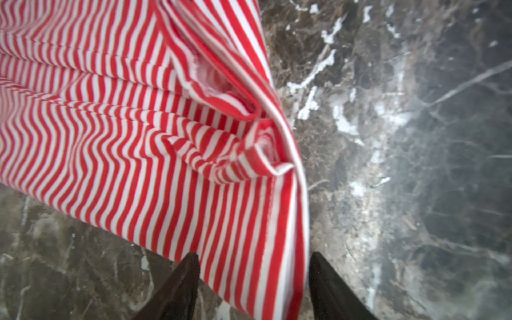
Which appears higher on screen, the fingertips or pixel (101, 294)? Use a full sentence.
The fingertips are higher in the 2D image.
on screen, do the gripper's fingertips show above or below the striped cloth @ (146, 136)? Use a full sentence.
In the photo, the gripper's fingertips are below the striped cloth @ (146, 136).
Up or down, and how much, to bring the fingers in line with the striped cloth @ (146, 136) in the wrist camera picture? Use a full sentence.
The up/down offset of the striped cloth from the tool axis, in the gripper frame, is 46 millimetres up.
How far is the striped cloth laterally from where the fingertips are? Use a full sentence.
With respect to the gripper tips, the lateral displacement of the striped cloth is 72 millimetres to the left.
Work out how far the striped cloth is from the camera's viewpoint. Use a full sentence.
From the look of it, the striped cloth is 123 millimetres from the camera.
